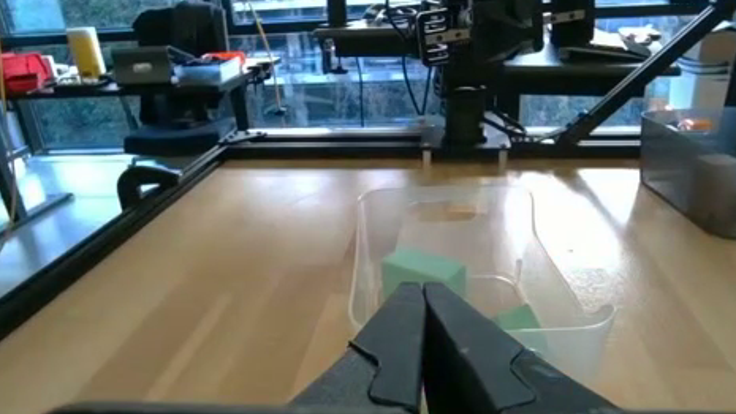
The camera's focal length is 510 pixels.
Q1. Estimate the camera's range to the spot at (208, 351).
(a) 36.9 cm
(b) 17.4 cm
(c) 77.9 cm
(d) 8.3 cm
A1. a

Q2. How far away does the spot at (140, 323) sit from the point where this was shot?
(a) 40.7 cm
(b) 82.6 cm
A2. a

Q3. Give me the range from the camera to the spot at (709, 45).
(a) 71.1 cm
(b) 44.9 cm
A3. a

Q4. How far back from the lens is the spot at (57, 217)?
(a) 274.0 cm
(b) 118.8 cm
(c) 180.4 cm
A4. a

Q5. Compare the depth of the spot at (417, 222) and the spot at (724, 59). Which is farther?
(a) the spot at (724, 59)
(b) the spot at (417, 222)
A5. a

Q6. Depth estimate for the spot at (38, 258), please.
(a) 230.1 cm
(b) 120.1 cm
A6. a

